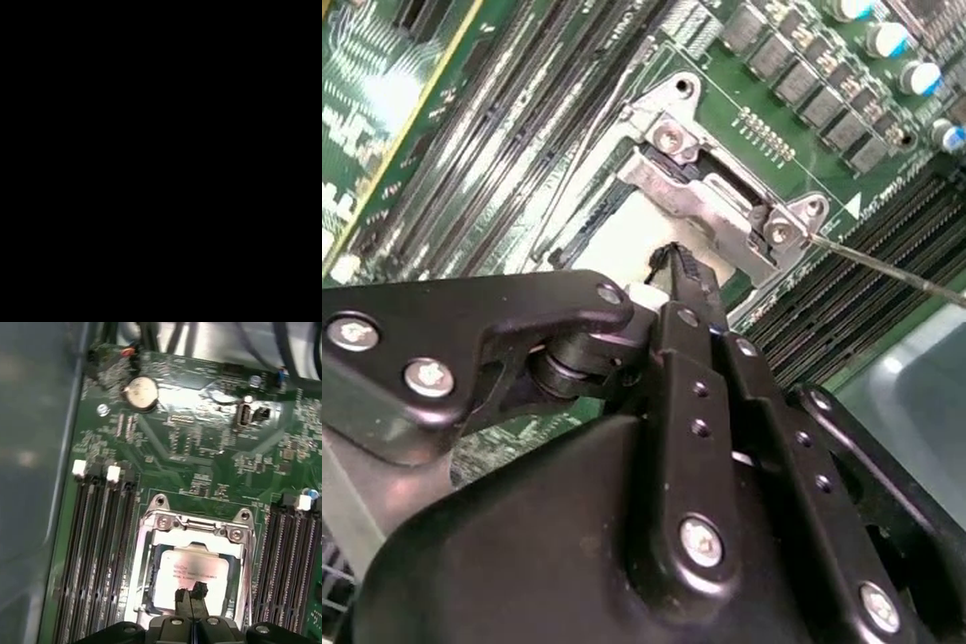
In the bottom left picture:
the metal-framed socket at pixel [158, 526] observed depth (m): 0.18
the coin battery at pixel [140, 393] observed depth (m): 0.18
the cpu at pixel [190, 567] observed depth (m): 0.18
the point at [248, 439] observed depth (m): 0.19
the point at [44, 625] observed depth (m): 0.19
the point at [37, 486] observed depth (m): 0.16
